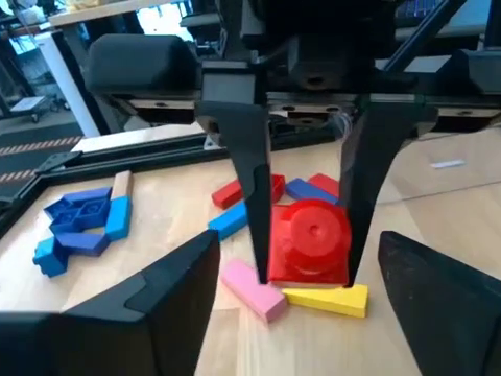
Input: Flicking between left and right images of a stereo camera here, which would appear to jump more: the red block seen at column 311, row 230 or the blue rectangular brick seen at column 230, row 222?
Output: the red block
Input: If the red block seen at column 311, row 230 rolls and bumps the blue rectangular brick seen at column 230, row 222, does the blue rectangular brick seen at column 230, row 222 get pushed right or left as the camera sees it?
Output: left
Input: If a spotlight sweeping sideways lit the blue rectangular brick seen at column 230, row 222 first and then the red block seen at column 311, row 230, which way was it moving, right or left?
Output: right
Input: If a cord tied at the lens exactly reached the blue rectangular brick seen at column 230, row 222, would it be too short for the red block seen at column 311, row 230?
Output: no
